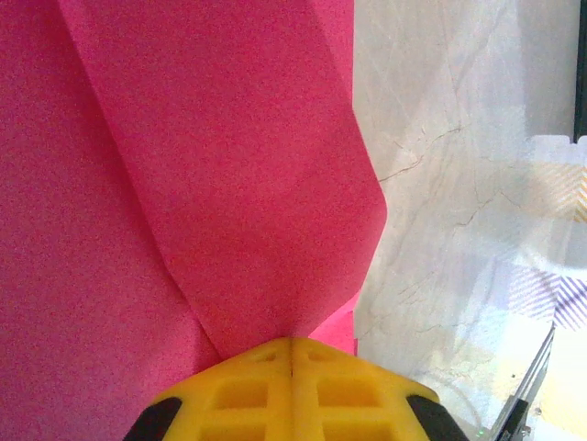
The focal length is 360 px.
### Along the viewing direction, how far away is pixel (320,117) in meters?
Roughly 0.085 meters.

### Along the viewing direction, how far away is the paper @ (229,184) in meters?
Roughly 0.071 meters.

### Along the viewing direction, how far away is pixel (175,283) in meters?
Roughly 0.070 meters.

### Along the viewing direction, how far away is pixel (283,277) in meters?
Roughly 0.086 meters.

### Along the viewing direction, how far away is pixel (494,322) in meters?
Roughly 0.267 meters.

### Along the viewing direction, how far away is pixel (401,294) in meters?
Roughly 0.141 meters.

